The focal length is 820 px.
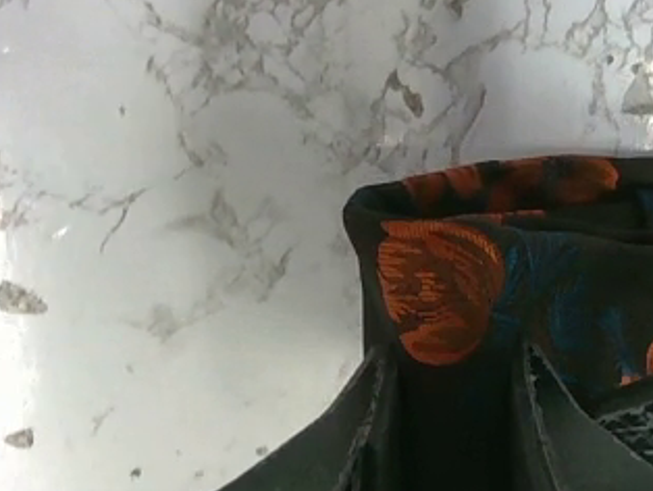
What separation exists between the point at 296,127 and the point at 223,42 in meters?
0.025

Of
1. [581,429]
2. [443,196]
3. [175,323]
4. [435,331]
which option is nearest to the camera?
[581,429]

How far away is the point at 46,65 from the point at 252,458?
10.7 cm

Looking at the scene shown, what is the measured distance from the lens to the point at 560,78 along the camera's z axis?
213mm

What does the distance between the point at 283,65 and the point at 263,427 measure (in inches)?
3.61

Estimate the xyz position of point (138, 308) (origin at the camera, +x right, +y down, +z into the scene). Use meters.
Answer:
(-0.044, 0.015, 0.203)

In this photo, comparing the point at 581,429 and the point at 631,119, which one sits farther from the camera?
the point at 631,119

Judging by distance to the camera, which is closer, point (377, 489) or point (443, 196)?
point (377, 489)

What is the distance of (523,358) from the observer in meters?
0.131

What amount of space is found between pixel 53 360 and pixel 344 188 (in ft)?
0.260

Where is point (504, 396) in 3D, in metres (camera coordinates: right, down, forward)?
(0.029, 0.024, 0.129)

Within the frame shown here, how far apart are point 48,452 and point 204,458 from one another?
3.6cm

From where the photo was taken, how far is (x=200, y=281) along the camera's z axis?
205 mm

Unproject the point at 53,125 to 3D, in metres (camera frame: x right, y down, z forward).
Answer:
(-0.059, -0.026, 0.191)

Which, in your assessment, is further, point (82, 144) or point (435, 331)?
point (82, 144)

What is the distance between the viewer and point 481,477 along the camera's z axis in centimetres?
13.3

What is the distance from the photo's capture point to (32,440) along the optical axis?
0.671ft

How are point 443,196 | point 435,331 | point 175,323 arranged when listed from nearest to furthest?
point 435,331 → point 443,196 → point 175,323

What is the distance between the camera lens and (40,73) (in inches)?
7.41

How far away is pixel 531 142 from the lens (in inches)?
8.47

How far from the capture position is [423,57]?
0.204 m

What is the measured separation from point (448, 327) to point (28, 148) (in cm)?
11.1

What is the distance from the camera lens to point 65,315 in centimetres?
20.0
